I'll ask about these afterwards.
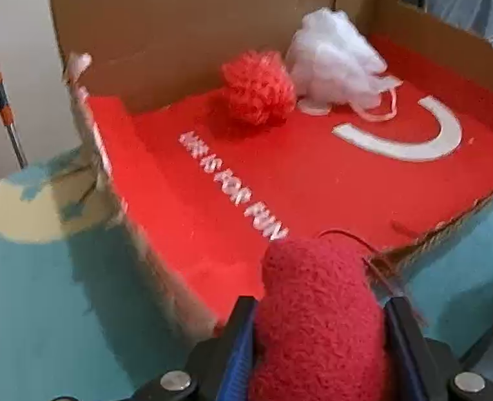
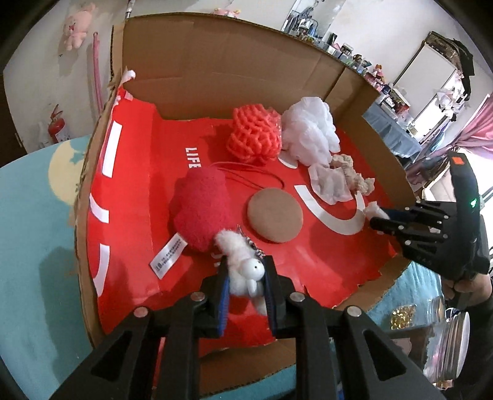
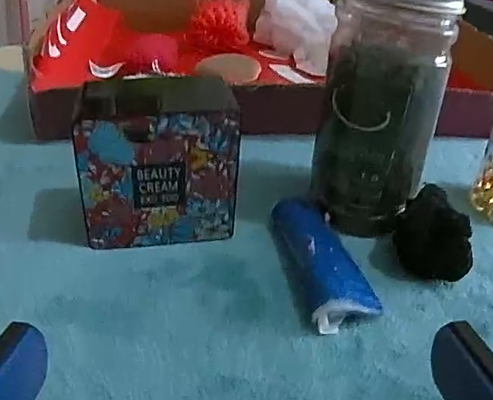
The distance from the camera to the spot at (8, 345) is 9.3 cm.
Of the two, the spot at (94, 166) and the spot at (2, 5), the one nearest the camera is the spot at (94, 166).
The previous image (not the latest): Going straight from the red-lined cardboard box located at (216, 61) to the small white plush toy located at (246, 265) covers 20.0 cm.
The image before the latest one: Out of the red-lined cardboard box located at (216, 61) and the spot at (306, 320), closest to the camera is the spot at (306, 320).
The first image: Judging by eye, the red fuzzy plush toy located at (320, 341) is 9.2 cm from the camera.
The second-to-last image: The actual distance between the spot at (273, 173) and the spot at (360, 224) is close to 13.7 cm.
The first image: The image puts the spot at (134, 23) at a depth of 29.4 cm.
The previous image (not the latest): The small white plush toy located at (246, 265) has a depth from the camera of 9.9 cm.
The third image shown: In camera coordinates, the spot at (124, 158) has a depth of 18.2 cm.
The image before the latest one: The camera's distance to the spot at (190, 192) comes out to 13.2 cm.
